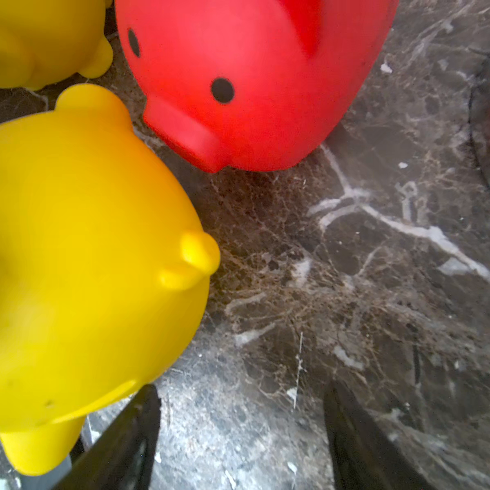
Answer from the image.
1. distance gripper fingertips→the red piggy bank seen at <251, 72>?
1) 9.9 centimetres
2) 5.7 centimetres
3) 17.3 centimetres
1) 9.9 centimetres
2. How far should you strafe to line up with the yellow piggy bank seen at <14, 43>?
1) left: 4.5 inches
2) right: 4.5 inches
1) left: 4.5 inches
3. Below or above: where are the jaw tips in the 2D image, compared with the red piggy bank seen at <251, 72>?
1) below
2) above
1) below
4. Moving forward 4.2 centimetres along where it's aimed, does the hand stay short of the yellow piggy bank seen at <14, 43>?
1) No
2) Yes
2) Yes
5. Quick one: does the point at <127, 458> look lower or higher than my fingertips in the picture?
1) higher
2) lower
2) lower
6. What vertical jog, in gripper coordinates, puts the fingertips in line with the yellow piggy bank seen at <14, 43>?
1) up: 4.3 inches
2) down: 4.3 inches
1) up: 4.3 inches
